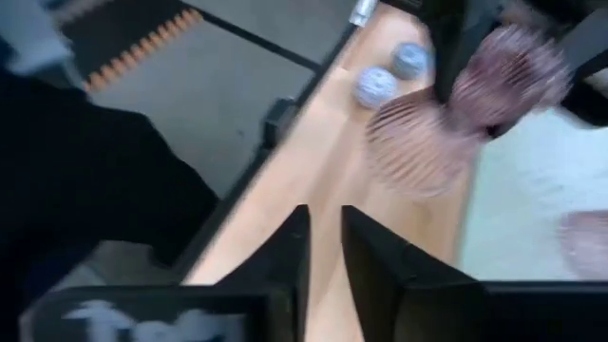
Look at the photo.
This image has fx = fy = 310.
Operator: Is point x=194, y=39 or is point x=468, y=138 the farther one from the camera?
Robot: point x=194, y=39
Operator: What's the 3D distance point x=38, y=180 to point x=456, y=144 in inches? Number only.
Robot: 22.9
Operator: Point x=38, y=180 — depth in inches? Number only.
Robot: 18.6
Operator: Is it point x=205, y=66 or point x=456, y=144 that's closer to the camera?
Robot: point x=456, y=144
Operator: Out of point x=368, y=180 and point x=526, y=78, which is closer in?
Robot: point x=526, y=78
